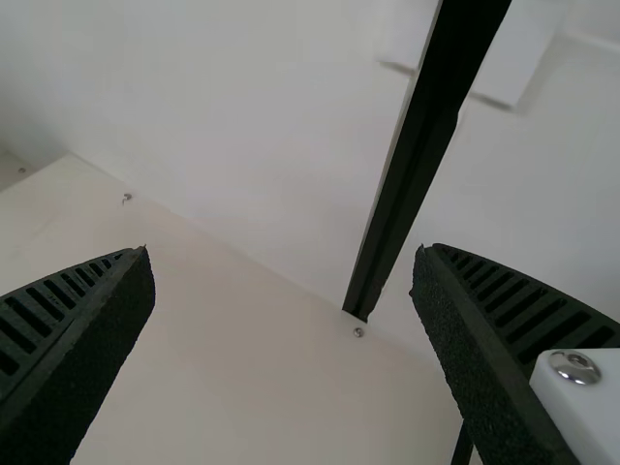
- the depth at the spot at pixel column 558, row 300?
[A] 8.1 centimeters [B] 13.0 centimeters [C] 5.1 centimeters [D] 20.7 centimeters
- A
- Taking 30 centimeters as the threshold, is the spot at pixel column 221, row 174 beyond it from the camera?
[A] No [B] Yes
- B
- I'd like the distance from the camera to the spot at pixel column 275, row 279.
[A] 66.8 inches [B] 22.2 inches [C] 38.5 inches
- B
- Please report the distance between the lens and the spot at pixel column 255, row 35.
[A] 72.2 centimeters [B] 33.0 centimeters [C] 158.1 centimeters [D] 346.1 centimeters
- B
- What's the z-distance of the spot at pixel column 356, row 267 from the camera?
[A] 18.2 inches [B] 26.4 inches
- A
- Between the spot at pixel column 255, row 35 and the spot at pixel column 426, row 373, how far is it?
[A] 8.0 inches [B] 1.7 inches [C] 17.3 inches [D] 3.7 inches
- C
